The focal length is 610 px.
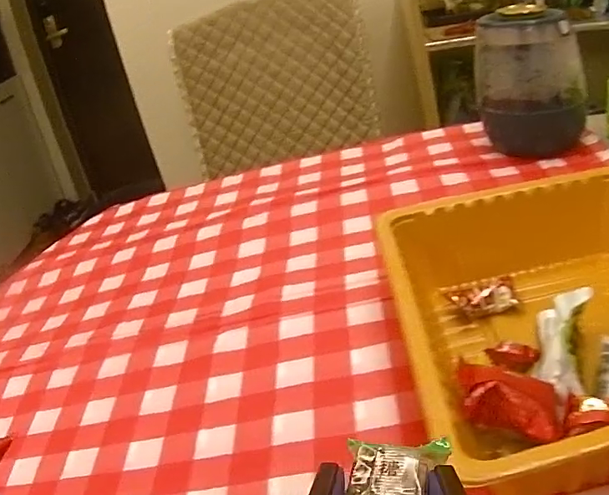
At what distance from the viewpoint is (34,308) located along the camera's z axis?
0.673m

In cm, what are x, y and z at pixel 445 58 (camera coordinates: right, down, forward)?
(27.3, -38.6, 119.7)

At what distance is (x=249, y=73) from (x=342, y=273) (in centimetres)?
92.1

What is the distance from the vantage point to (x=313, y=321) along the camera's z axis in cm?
49.3

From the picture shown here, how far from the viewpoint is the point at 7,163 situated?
9.499 feet

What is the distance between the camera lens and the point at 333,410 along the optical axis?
1.302ft

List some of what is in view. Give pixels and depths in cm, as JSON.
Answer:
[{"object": "small green-wrapped candy", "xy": [391, 484], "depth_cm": 12.5}]

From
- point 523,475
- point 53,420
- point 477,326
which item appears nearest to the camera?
point 523,475

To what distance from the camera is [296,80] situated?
1.362 metres

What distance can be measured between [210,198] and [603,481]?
2.063 feet

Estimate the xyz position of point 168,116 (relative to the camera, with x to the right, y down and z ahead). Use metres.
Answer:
(-0.374, -0.359, 1.657)

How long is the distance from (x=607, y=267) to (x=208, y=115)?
3.582ft

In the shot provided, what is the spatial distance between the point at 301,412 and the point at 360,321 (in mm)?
101

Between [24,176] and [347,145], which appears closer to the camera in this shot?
[347,145]

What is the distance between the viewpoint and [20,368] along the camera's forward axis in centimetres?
55.6

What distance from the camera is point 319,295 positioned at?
0.521 m

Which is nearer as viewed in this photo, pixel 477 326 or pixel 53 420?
pixel 477 326

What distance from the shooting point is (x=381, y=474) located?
0.420ft
